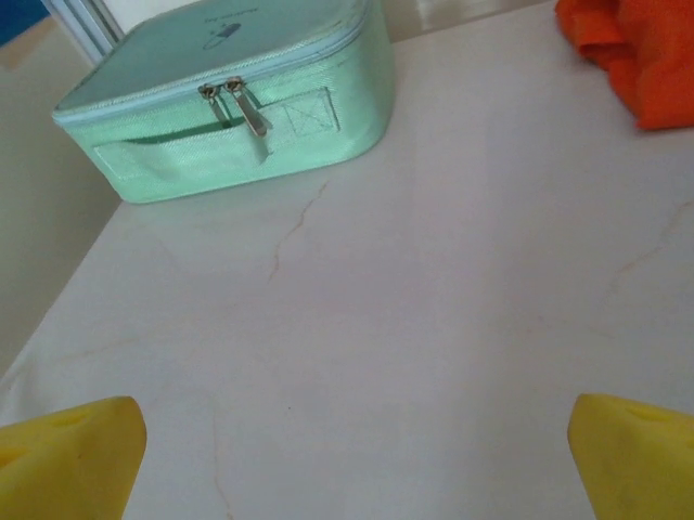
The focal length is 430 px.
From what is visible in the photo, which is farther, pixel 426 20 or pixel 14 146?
pixel 426 20

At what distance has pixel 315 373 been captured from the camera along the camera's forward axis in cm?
20.5

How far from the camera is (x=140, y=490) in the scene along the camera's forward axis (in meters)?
0.191

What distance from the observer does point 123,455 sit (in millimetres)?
88

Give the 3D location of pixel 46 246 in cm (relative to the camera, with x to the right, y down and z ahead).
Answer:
(-27.0, -1.2, 37.8)

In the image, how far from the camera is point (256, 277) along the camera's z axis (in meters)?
0.263

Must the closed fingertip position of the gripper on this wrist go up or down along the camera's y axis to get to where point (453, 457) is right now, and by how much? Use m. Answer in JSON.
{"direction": "down", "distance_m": 0.041}

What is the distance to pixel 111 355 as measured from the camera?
10.06 inches

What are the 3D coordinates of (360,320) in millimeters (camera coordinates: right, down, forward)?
(7, 31, 218)

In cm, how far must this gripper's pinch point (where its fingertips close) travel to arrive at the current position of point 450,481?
8.7

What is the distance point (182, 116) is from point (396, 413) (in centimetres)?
23.8

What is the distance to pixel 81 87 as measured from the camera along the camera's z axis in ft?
1.127

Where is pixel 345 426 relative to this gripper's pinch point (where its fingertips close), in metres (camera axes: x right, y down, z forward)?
(-0.003, 0.037, 0.089)

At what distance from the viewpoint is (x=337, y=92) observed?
0.281 m

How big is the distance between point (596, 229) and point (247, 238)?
20.9 centimetres

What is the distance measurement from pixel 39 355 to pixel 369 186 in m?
0.244

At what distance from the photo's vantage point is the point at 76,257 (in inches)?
15.44

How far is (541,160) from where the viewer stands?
0.844 ft

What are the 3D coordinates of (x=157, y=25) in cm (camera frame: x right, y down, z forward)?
(-18.7, -23.1, 41.6)

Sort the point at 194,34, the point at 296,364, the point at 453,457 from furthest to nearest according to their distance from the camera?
the point at 194,34, the point at 296,364, the point at 453,457

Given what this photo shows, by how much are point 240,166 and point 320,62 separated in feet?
0.294

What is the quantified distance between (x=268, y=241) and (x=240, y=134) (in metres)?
0.073

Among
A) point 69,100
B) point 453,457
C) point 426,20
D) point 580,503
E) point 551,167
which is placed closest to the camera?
point 580,503

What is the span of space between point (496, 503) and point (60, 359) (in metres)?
0.264

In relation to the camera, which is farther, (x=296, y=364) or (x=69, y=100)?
(x=69, y=100)

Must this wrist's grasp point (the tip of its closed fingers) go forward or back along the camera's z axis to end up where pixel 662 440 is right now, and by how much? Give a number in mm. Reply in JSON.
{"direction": "back", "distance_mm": 25}

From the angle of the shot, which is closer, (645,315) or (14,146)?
(645,315)
